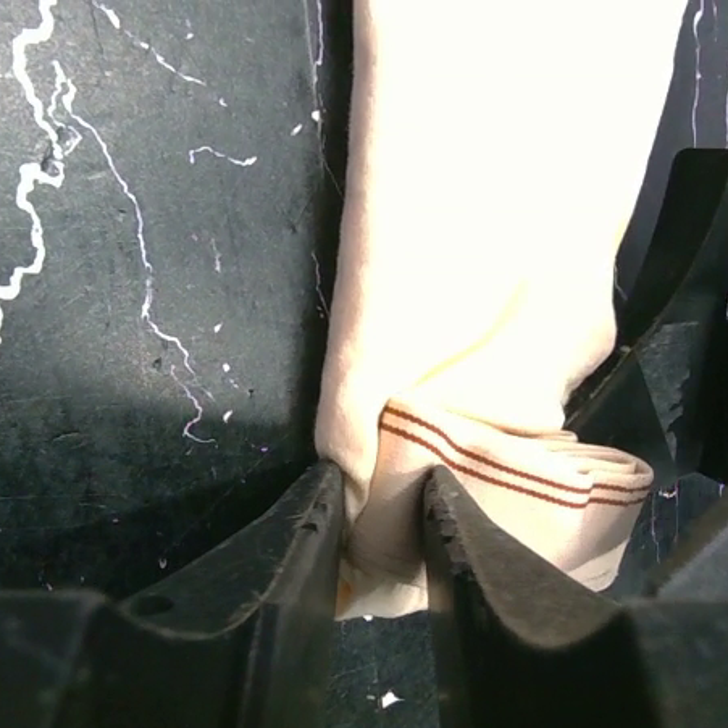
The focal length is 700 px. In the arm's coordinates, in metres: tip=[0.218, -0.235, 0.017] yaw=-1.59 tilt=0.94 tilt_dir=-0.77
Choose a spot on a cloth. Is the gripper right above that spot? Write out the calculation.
Cloth: pixel (509, 89)
Going straight down, the gripper lands at: (378, 476)
Error right in the image ≈ 0.036 m
Error up in the image ≈ 0.082 m
Image right, in the arm's axes = (cos(yaw), sin(yaw)) = (cos(-1.59), sin(-1.59)) = (-0.019, -1.000)
Image up, in the arm's axes = (-sin(yaw), cos(yaw)) = (1.000, -0.019)
Move = error right × image right + error up × image up = 0.036 × (-0.019, -1.000) + 0.082 × (1.000, -0.019) = (0.081, -0.038) m
New position = tip + move = (0.218, -0.235) + (0.081, -0.038) = (0.299, -0.273) m
Distance to move = √(0.081² + (-0.038)²) = 0.089 m
Lined up (within 0.02 m)? 0.089 ≥ 0.02, so no
